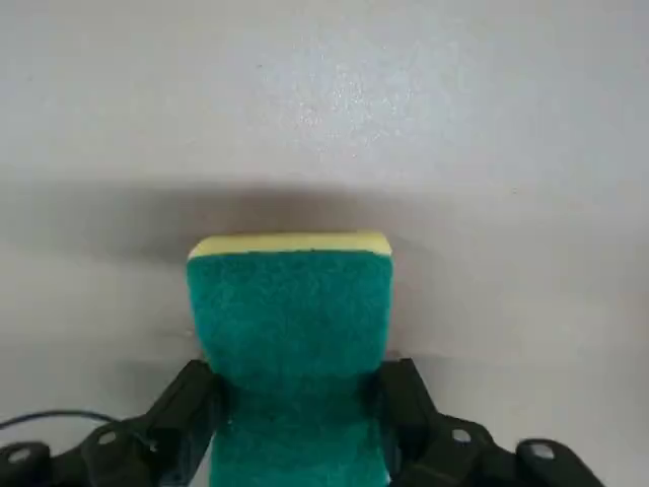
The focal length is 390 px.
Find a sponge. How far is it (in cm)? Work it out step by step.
Position in the image: (291, 306)
Endpoints: (208, 360), (381, 360)
Apparent size = 381 - 208 = 173 px
Physical size ≈ 5.9 cm
Distance from the camera = focal length * physical size / apparent size = 390 * 5.9 / 173 = 13.3 cm
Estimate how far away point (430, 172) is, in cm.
14.9
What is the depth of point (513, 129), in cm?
14.7
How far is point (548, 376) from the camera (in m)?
0.169
